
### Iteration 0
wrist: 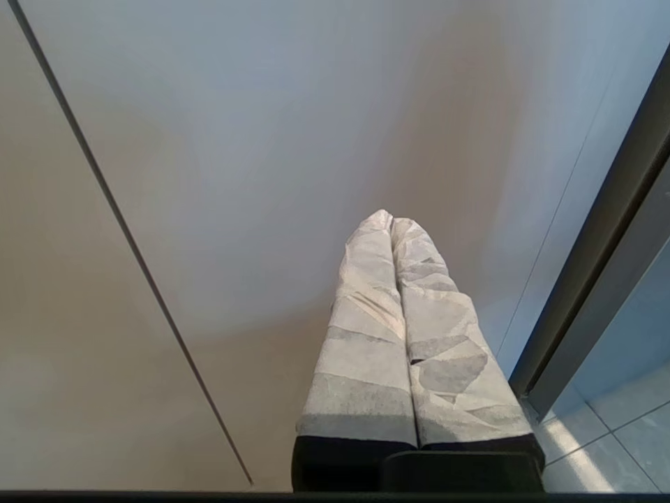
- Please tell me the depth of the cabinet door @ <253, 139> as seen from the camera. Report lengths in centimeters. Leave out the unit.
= 32.3
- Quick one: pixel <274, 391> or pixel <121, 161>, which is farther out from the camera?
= pixel <274, 391>
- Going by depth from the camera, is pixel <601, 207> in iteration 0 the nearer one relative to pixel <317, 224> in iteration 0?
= Nope

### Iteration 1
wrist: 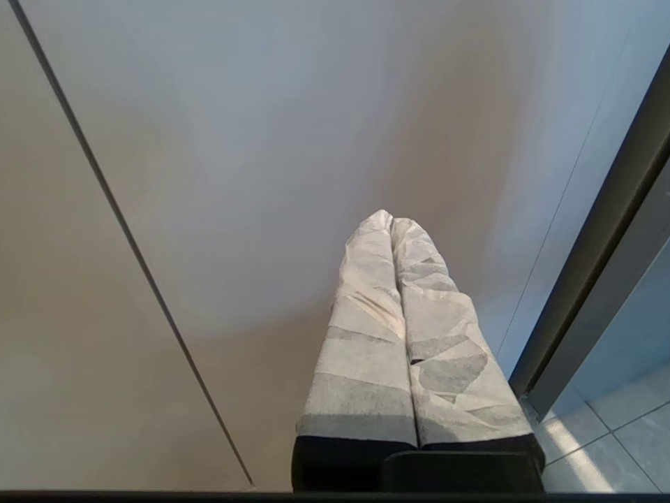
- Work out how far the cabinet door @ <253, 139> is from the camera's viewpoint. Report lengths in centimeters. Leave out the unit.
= 32.3
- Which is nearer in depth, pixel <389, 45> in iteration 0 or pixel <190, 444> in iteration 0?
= pixel <389, 45> in iteration 0
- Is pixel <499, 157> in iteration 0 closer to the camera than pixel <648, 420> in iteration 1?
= Yep
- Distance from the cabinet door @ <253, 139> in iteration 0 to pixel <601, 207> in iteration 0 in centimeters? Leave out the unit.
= 50.4
